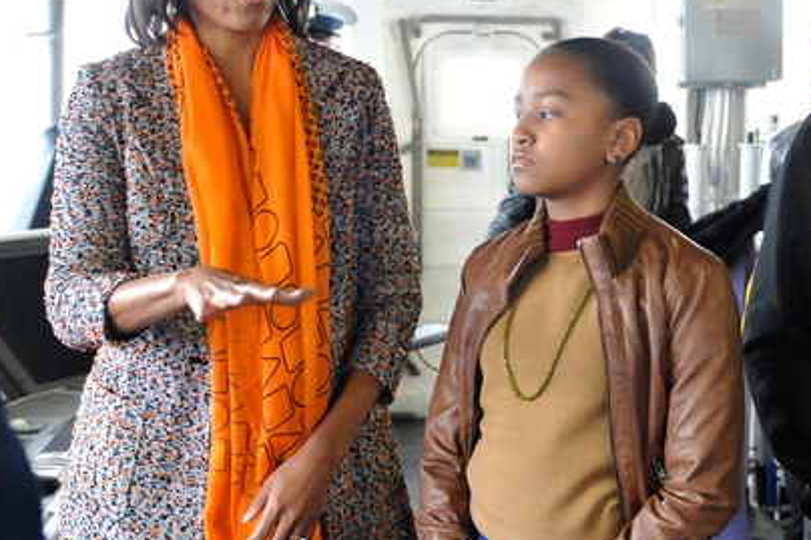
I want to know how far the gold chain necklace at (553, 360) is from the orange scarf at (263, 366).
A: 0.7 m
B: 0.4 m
B: 0.4 m
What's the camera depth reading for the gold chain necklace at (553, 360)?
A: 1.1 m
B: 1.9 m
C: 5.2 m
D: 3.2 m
B: 1.9 m
